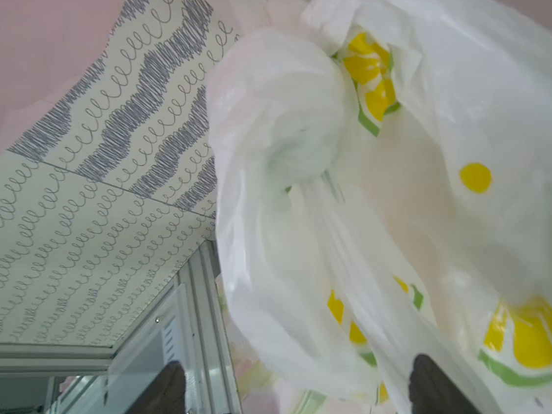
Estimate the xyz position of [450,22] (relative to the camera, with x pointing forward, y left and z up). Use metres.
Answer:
(0.108, -0.061, 0.060)

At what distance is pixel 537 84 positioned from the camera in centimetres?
10.1

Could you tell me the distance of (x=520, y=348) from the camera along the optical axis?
0.16 m

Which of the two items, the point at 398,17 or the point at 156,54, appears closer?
the point at 398,17

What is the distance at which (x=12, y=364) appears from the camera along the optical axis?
1.672 feet

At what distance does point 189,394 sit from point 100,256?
0.20 metres

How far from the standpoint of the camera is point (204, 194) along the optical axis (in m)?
0.43

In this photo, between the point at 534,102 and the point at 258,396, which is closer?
the point at 534,102

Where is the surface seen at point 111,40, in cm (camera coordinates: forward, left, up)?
(28.0, 13.8, 13.2)

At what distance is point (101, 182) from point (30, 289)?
0.643 feet

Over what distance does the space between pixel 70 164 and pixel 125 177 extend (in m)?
0.05

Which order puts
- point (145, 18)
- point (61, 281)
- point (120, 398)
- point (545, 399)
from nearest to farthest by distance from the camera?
point (545, 399), point (145, 18), point (61, 281), point (120, 398)

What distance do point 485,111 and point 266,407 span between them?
316 mm

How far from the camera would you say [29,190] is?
353 mm

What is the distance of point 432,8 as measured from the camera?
0.362 feet

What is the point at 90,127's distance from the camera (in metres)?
0.33

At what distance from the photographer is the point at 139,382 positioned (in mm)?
510

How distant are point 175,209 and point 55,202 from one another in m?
0.12

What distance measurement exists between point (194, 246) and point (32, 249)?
189mm

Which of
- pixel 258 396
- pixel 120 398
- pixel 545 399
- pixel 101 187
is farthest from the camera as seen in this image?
pixel 120 398

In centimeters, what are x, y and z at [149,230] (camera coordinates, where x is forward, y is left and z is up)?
(44.3, 16.4, -2.7)

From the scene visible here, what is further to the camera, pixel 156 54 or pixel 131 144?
pixel 131 144

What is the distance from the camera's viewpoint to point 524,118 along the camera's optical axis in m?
0.11
